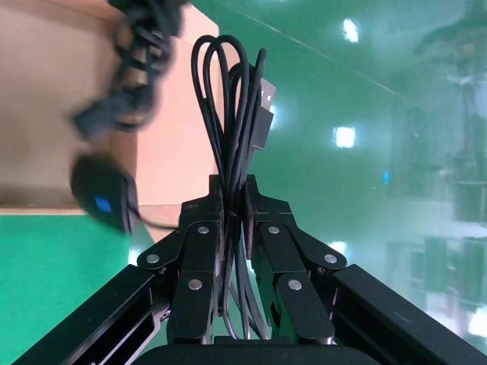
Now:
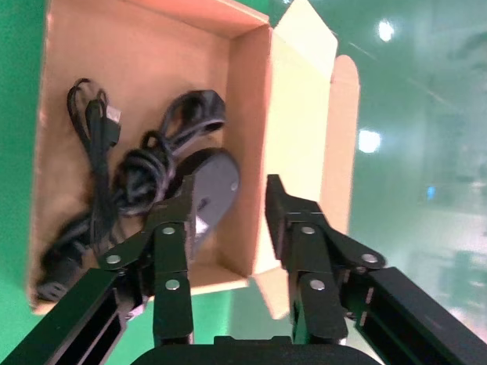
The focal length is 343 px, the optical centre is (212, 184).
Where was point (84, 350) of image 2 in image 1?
on the gripper
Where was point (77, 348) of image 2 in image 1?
on the gripper
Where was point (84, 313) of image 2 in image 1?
on the gripper
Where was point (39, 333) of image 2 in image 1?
on the gripper
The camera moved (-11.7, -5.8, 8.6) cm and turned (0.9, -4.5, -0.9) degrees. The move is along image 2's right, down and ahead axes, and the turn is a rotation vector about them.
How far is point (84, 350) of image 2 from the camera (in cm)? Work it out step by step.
In image 1: it moves with the camera, so can't triangulate
Estimated depth ≈ 8.4 cm
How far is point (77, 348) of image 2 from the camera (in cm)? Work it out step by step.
In image 1: it moves with the camera, so can't triangulate
Estimated depth ≈ 8.2 cm
